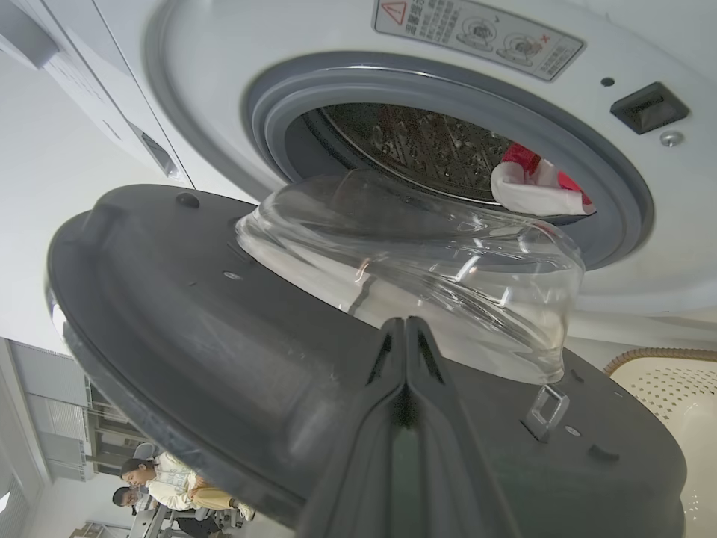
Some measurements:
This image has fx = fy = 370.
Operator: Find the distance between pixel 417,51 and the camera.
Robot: 15.5 centimetres or so.
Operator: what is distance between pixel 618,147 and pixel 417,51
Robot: Approximately 10.3 centimetres.
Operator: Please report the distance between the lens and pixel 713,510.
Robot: 39.4 centimetres or so.
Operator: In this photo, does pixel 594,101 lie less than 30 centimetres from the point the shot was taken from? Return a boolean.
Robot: True
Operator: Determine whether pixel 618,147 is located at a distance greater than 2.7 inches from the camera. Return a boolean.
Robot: True
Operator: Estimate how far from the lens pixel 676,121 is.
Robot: I'd say 13.1 centimetres.
